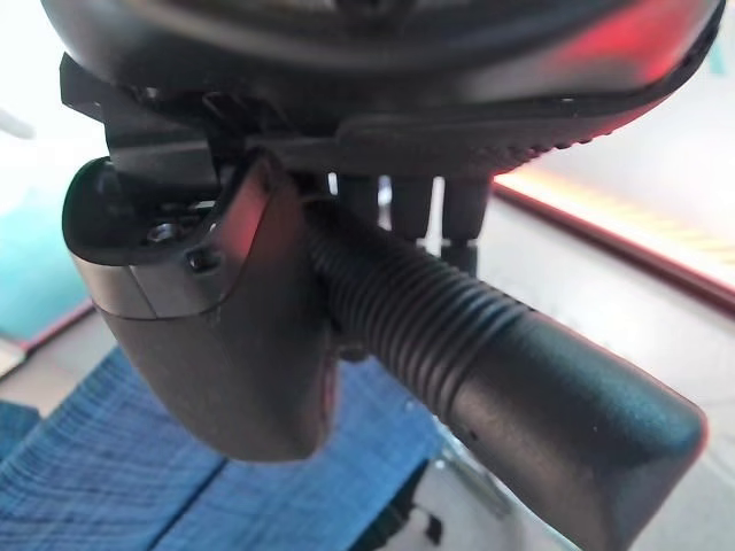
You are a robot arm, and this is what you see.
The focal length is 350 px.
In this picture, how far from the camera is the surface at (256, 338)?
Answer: 6.8 centimeters or so.
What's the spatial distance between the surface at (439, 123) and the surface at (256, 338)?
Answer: Estimated: 5.1 centimeters.
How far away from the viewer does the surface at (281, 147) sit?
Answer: 6.7 centimeters.
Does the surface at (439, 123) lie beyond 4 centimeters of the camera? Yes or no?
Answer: Yes
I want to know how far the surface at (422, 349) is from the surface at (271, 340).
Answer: About 3.0 centimeters, straight-line.
